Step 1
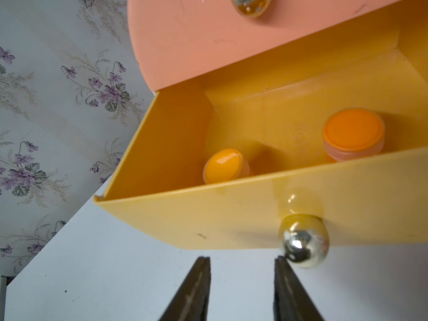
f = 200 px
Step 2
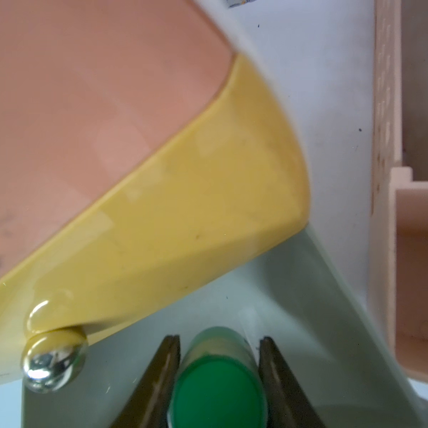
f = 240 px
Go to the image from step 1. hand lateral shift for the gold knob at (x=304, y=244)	1 inch to the right.
